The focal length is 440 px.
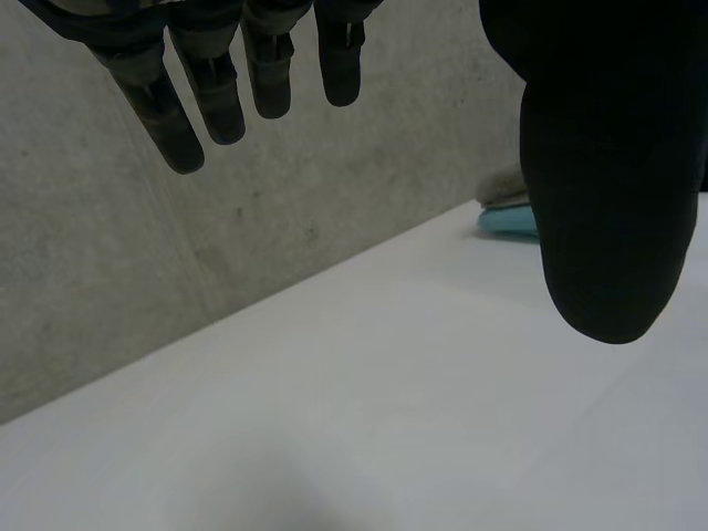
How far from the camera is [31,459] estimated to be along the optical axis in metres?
0.472

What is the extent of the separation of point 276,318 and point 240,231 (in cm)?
16.4

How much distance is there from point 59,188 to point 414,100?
632 mm

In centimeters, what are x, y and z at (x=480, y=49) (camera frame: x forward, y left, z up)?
(93.8, -27.3, 47.9)

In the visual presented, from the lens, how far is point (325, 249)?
80.5cm

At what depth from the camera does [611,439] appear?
29.3cm

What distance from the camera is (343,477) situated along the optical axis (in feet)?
1.067

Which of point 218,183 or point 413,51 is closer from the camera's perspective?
point 218,183

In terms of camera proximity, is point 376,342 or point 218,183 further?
point 218,183

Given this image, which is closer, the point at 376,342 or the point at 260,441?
the point at 260,441

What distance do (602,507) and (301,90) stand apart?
69.5cm

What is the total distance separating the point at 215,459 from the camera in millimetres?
383

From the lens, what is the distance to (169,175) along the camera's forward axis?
0.643 meters

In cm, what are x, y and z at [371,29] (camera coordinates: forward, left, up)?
(78.7, -2.9, 43.8)

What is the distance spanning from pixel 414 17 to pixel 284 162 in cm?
39.7

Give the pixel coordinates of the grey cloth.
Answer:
(505, 187)

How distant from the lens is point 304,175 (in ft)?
2.491

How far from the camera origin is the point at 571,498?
0.260 m

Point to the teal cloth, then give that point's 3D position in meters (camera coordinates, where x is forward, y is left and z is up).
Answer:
(509, 221), at (0.636, -0.226, 0.070)
